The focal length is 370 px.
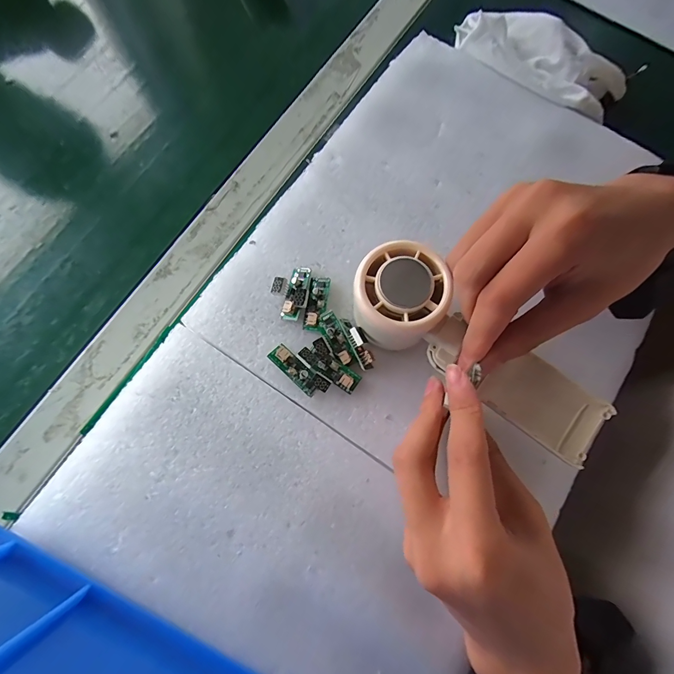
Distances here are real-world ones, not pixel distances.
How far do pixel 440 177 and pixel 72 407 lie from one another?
0.325 metres

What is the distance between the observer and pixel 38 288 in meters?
0.295

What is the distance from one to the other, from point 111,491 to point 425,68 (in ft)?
1.333

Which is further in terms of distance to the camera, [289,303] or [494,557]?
[289,303]

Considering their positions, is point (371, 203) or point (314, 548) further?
point (371, 203)

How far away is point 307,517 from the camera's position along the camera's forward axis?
22.8 cm

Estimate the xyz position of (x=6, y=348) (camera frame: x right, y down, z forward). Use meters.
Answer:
(-0.252, 0.009, 0.282)

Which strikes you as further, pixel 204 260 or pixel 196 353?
pixel 204 260

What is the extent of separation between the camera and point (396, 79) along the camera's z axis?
0.313 m

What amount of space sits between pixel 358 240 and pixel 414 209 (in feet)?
0.170

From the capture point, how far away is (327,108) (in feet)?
1.100

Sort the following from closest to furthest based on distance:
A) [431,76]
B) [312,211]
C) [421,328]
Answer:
[421,328], [312,211], [431,76]

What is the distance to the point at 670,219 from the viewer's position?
0.626ft

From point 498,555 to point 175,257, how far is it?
289mm

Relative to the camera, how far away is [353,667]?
0.216 metres

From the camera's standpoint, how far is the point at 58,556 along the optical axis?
216 mm

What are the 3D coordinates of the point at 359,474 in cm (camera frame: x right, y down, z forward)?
(1.4, 8.7, 23.4)

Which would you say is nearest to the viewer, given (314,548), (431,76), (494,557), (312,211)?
(494,557)

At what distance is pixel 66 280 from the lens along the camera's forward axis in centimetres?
29.6

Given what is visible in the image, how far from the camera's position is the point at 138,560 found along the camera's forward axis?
219mm

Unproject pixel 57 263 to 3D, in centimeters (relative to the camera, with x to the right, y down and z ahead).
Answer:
(-22.6, -6.0, 29.9)

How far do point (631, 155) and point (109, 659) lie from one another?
19.49 inches

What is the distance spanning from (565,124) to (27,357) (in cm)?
47.7
